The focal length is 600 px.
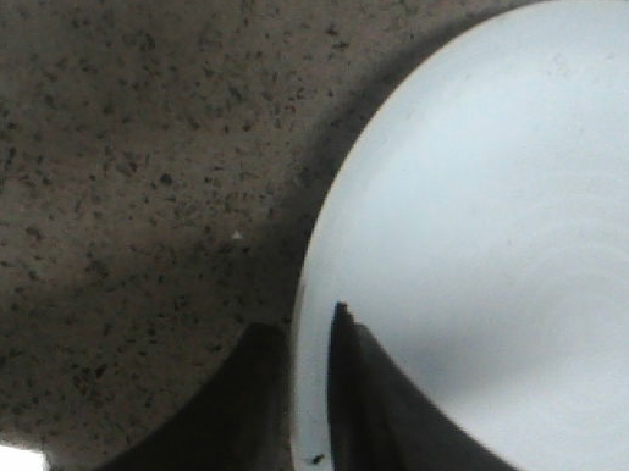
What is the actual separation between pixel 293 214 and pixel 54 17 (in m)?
0.072

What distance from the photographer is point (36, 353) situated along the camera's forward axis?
13.4cm

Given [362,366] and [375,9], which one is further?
[375,9]

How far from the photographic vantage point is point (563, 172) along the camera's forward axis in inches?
6.59

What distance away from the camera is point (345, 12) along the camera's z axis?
0.155 m

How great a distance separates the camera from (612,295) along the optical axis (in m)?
0.172

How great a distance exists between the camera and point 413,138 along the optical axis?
14.8 cm

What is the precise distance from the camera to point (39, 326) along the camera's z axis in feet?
0.442

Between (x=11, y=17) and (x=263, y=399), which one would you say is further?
(x=11, y=17)

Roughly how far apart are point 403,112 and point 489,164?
3.2cm

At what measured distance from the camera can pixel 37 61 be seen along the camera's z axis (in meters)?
0.137

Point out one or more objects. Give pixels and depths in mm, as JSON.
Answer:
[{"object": "plate", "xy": [507, 270], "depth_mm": 163}]

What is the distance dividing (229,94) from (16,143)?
0.162 ft

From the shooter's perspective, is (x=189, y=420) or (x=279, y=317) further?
(x=279, y=317)

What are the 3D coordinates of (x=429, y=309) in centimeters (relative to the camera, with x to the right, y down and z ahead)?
(3.0, 1.9, 15.6)

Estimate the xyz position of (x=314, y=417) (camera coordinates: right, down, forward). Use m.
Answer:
(0.000, 0.044, 0.146)

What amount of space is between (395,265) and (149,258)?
6.0 centimetres

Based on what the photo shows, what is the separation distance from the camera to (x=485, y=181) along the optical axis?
0.525 feet
